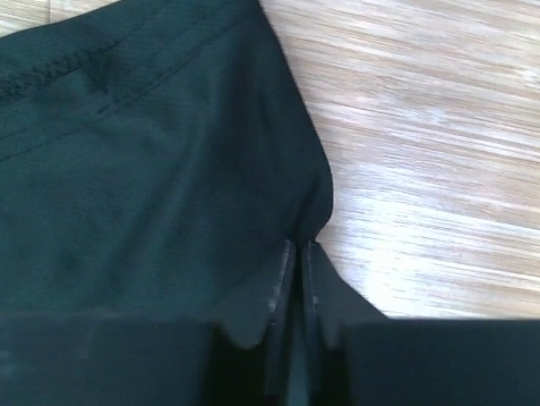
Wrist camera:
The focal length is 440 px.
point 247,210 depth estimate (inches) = 5.7
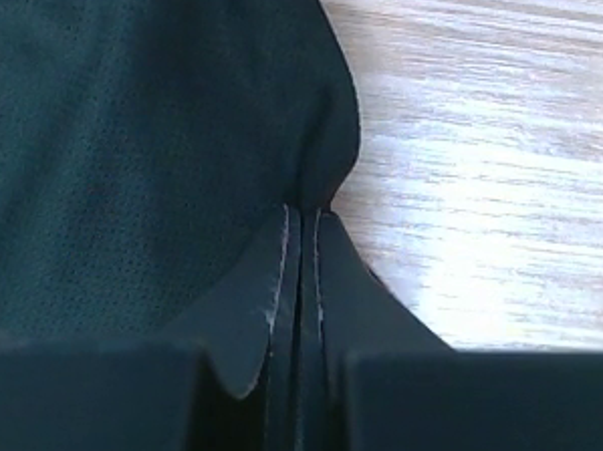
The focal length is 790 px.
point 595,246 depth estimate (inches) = 6.1
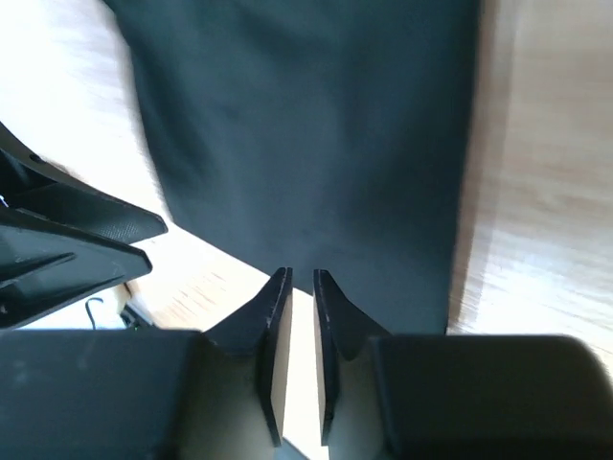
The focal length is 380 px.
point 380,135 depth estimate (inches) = 5.7
